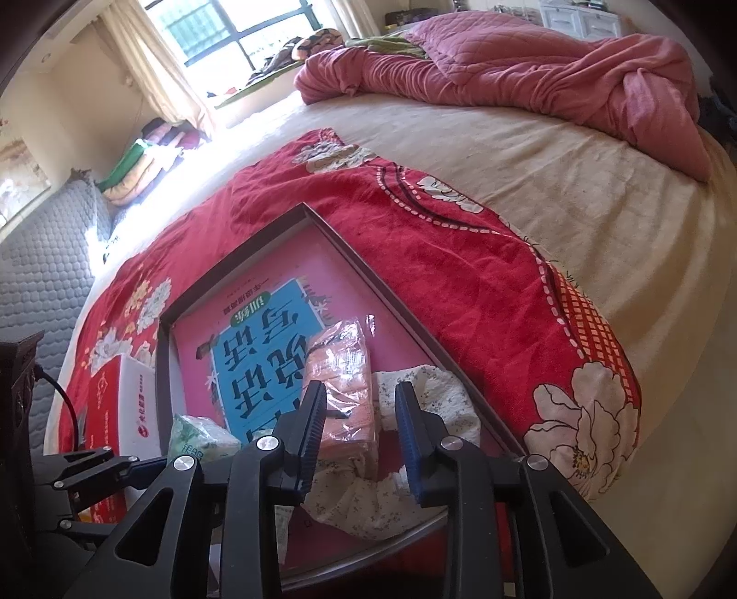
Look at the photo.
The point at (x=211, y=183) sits 666mm from the camera.
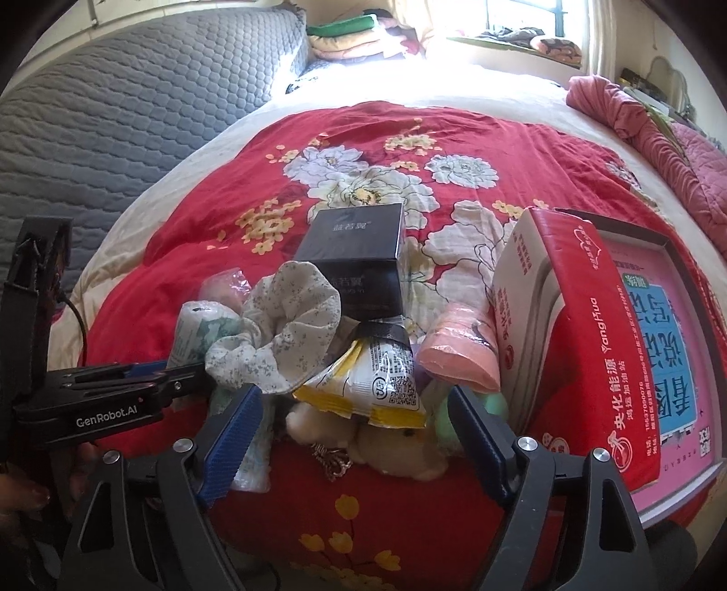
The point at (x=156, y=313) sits 257mm from the camera.
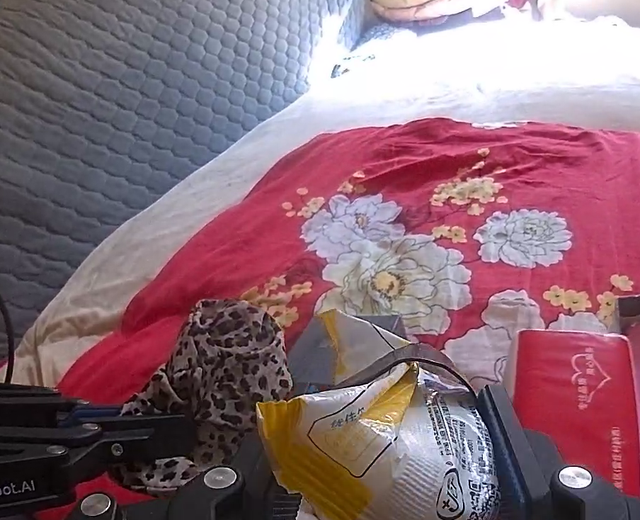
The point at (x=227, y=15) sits 1031mm from the camera.
